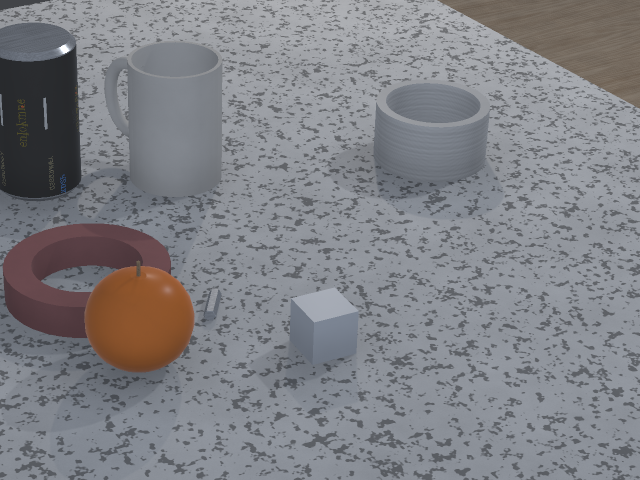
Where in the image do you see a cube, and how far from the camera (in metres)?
(323,325), 1.076 metres

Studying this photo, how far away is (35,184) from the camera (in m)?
1.26

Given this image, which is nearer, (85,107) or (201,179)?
(201,179)

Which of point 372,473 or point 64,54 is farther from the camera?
point 64,54

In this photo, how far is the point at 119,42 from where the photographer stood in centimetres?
154.2

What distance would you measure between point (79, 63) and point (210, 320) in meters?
0.45

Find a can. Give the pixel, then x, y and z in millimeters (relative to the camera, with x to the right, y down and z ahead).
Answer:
(38, 112), at (-207, -94, 1228)

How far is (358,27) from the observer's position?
159.4cm

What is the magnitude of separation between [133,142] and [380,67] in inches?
12.50

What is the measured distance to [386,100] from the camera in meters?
1.34

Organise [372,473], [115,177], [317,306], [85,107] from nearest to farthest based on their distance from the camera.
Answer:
[372,473], [317,306], [115,177], [85,107]

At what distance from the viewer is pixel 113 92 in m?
1.32

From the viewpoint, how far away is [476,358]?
1.10 m

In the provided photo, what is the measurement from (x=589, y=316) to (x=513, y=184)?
0.648 feet

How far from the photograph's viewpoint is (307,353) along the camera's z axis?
1.09 metres

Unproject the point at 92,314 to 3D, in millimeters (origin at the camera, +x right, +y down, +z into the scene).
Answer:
(-143, 47, 1046)

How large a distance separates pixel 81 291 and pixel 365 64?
46.0 cm

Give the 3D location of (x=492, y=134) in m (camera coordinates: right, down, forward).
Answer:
(0.145, -0.089, 1.399)

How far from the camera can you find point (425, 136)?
1.30m
